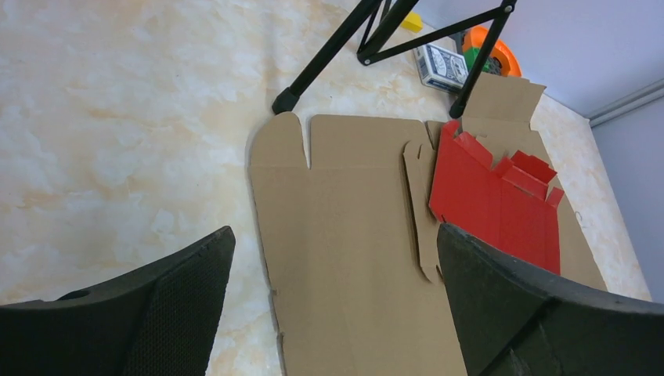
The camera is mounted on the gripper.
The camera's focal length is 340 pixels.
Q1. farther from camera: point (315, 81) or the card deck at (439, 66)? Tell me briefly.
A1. My answer is the card deck at (439, 66).

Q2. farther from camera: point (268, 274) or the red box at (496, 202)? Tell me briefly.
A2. My answer is the red box at (496, 202).

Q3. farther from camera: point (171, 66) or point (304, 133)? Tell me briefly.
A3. My answer is point (304, 133).

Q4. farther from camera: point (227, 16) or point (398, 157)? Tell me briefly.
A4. My answer is point (398, 157).

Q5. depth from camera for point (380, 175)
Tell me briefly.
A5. Approximately 36.5 cm.

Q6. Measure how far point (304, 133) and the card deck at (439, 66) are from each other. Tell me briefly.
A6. About 25.2 cm.

